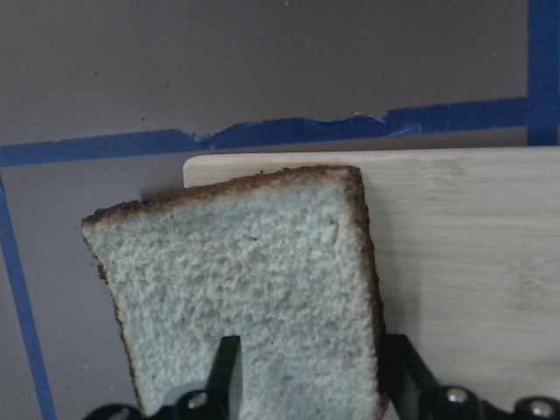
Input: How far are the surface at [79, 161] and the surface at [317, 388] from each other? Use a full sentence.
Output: The estimated distance from the surface at [317, 388] to the surface at [79, 161] is 14.0cm.
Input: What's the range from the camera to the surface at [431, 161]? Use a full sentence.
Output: Looking through the camera, the surface at [431, 161] is about 14.1cm away.
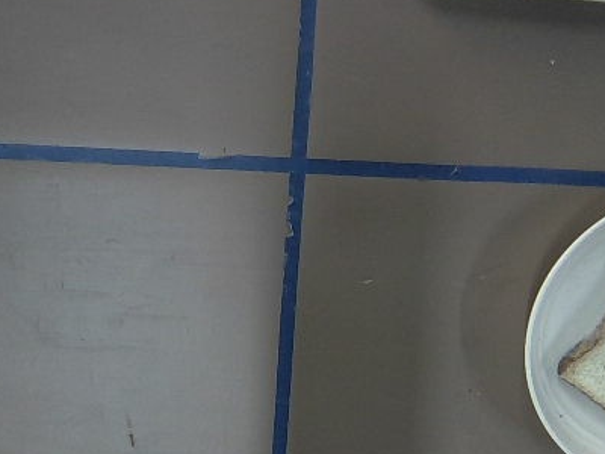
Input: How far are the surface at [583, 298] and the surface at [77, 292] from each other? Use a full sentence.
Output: The estimated distance from the surface at [77, 292] to the surface at [583, 298] is 33.2cm.
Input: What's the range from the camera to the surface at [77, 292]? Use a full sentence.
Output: Looking through the camera, the surface at [77, 292] is about 45.5cm away.
